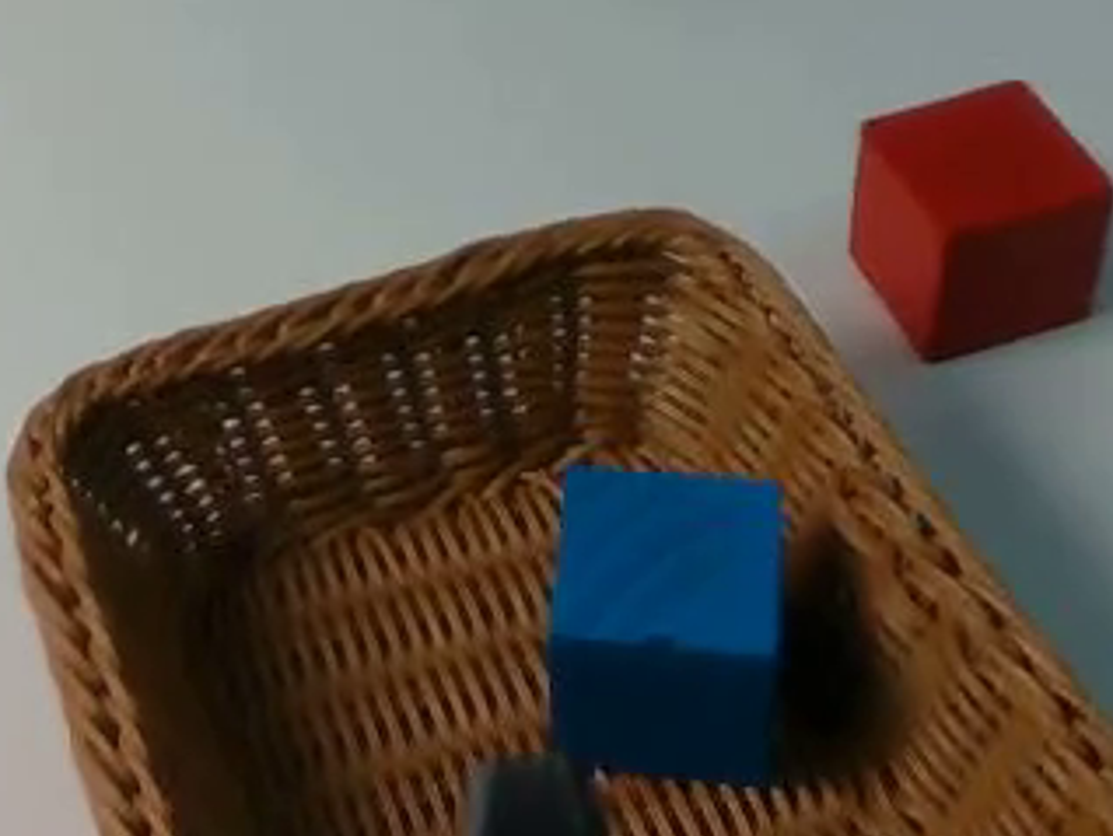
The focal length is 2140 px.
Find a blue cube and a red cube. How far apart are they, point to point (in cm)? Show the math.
Blue cube: at (673, 561), depth ≈ 47.7 cm
Red cube: at (985, 211), depth ≈ 56.6 cm
Offset across the image ≈ 12.5 cm
Depth offset = 56.6 − 47.7 = 8.9 cm
Straight-line distance = √(offset across the image² + depth offset²) = √(12.5² + 8.9²) = 15.3 cm
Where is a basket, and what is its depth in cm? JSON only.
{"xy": [285, 512], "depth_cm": 56.1}
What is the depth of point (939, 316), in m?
0.58
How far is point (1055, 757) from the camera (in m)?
0.44
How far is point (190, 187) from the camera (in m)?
0.68
